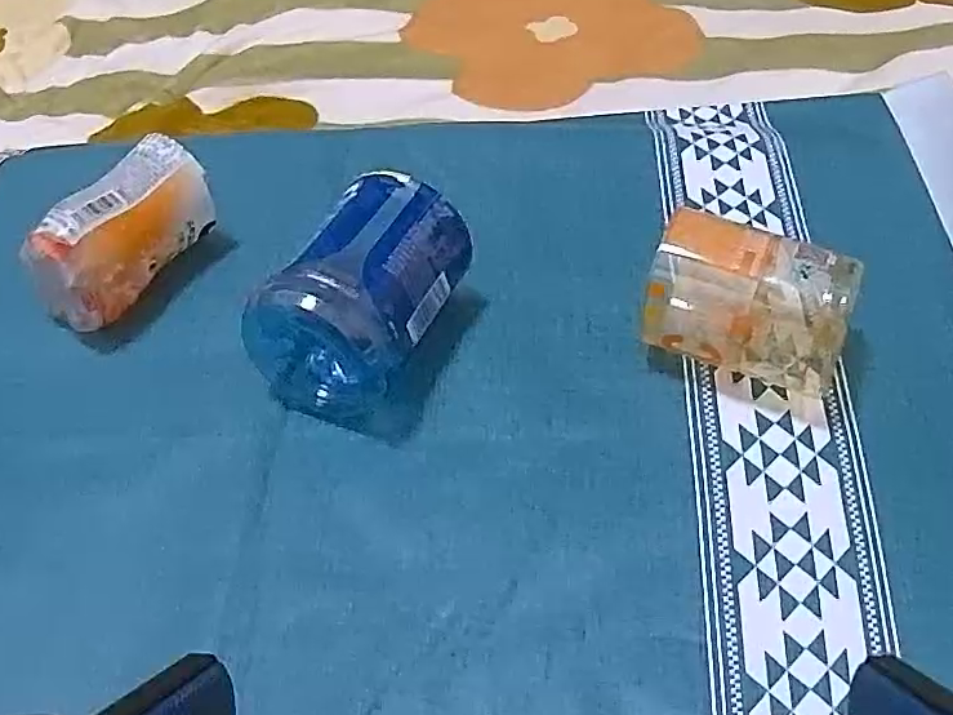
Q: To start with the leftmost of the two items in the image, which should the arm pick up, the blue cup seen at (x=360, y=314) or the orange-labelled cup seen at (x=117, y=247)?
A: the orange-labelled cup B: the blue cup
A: A: the orange-labelled cup
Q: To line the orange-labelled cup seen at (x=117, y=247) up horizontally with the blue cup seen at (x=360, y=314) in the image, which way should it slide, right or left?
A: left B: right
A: B: right
